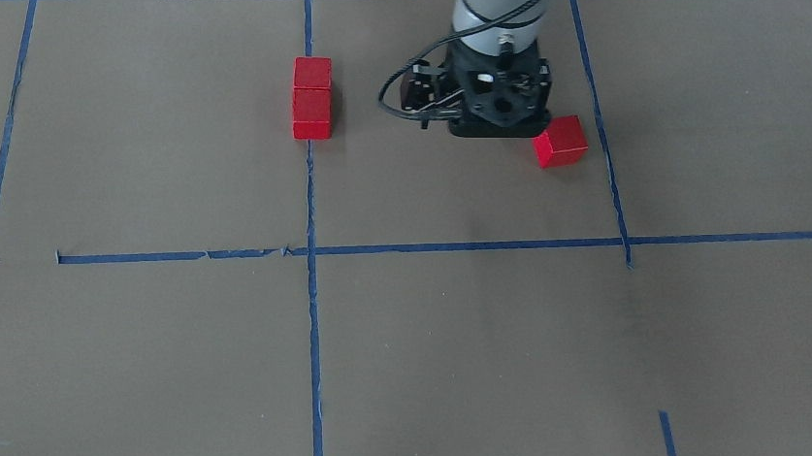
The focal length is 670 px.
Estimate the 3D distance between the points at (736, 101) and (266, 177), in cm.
67.3
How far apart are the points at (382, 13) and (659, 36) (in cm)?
41.3
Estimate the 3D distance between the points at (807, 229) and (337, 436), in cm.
66.3
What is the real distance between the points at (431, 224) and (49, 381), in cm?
48.4
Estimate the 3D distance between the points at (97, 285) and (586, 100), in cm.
69.3
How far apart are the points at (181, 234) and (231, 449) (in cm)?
26.2
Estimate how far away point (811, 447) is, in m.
0.765
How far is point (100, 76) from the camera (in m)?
0.924
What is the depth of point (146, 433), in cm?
74.5
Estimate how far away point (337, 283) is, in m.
0.818
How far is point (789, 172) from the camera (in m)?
0.910
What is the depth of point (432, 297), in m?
0.818
